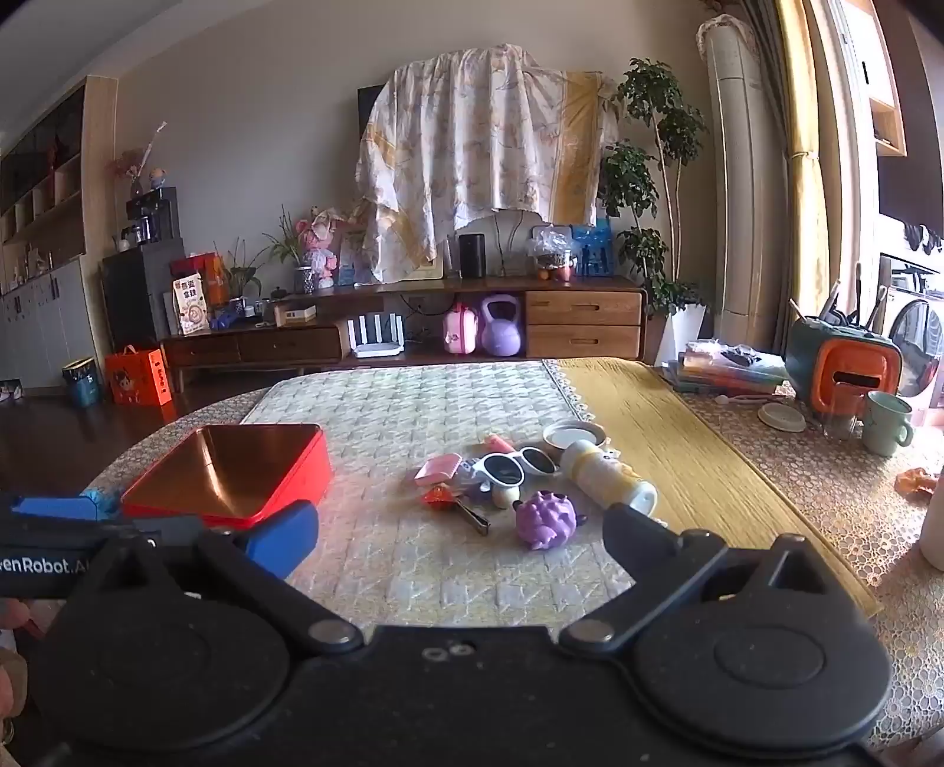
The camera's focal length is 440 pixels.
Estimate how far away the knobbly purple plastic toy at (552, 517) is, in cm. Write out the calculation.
True size ≈ 5.0 cm
Endpoints: (515, 525), (575, 513)
Size in pixels = sqrt((575 - 515)^2 + (525 - 513)^2) = 61 px
Depth = focal length * true size / size in pixels = 440 * 5.0 / 61 = 36.1 cm
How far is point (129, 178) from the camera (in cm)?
189.8
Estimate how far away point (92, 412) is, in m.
1.986
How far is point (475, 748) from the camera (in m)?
0.037
